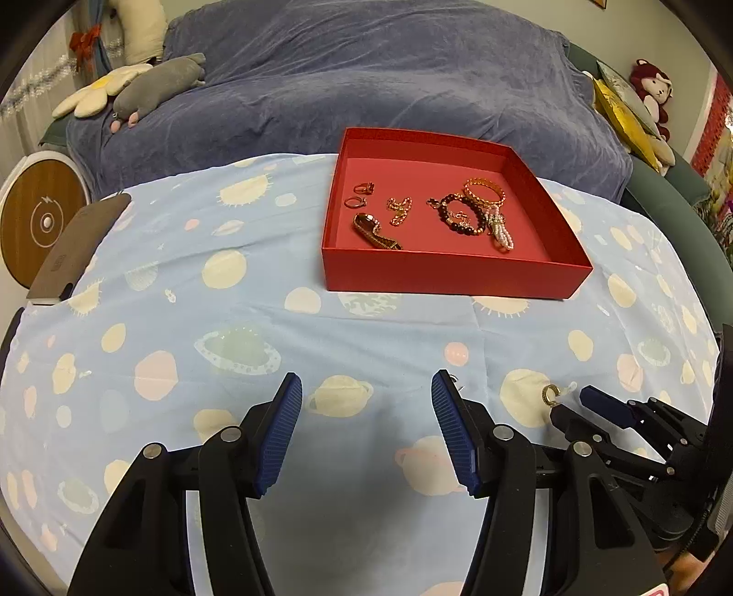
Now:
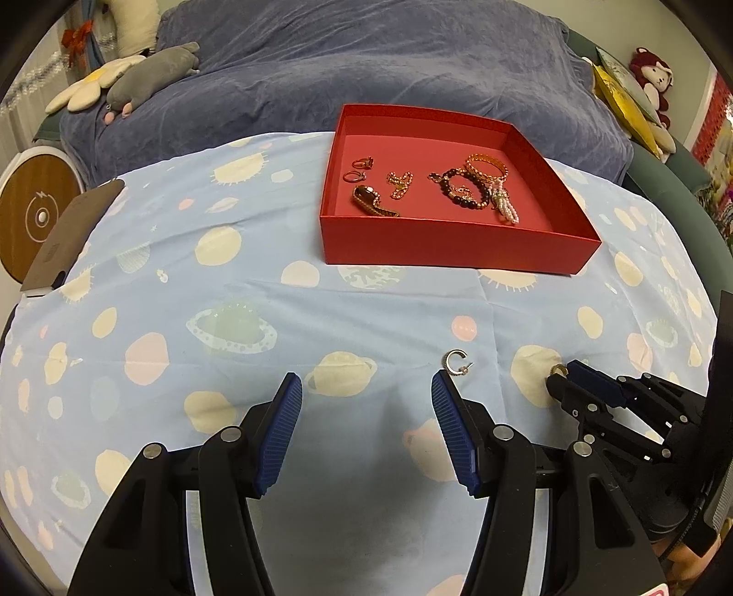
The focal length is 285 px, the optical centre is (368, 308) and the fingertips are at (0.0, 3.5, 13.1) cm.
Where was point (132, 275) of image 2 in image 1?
[140, 293]
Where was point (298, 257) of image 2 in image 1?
[301, 284]
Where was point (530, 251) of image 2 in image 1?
[523, 278]
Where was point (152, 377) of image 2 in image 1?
[161, 393]
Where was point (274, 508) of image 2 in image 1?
[274, 518]
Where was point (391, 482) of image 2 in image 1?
[383, 497]
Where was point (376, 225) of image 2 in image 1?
[375, 255]
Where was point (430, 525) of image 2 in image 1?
[417, 537]
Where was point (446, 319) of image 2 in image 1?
[440, 345]
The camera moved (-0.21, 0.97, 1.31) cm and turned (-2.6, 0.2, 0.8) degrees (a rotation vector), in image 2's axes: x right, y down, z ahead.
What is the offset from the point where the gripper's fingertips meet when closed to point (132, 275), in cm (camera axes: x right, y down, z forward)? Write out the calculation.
In image 1: (140, 293)
Lens distortion: too large to triangulate
Depth ≈ 20.3 cm
Right of the camera ≈ -22.8 cm
Down from the camera ≈ -3.2 cm
Offset = (right, down, depth) - fingertips = (-22.8, -3.2, 20.3) - (0.0, 3.5, 13.1) = (-22.8, -6.7, 7.2) cm
Between the fingers? no
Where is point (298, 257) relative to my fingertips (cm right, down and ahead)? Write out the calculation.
In image 1: (301, 284)
Lens distortion: small
With the camera's turn undone = (301, 284) rotated by (2.6, -0.2, -0.8) degrees = (299, 272)
Disparity in y = 272 - 257 = 15 px
Pixels from centre = 272 - 308 = -36 px
Depth = (focal length * move down - pixels from centre * move ahead) / disparity = (285 * 0.97 - (-36) * 1.31) / 15 = (276.45 - (-47.16)) / 15 = 323.61 / 15 = 21.6 cm
Right of the camera = (x - centre x) * depth / focal length = (298 - 368) * 21.6 / 285 = -5.3 cm
Down from the camera = (y - centre y) * depth / focal length = (257 - 308) * 21.6 / 285 = -3.9 cm
Offset = (right, down, depth) - fingertips = (-5.3, -3.9, 21.6) - (0.0, 3.5, 13.1) = (-5.3, -7.4, 8.5) cm
Between the fingers? no
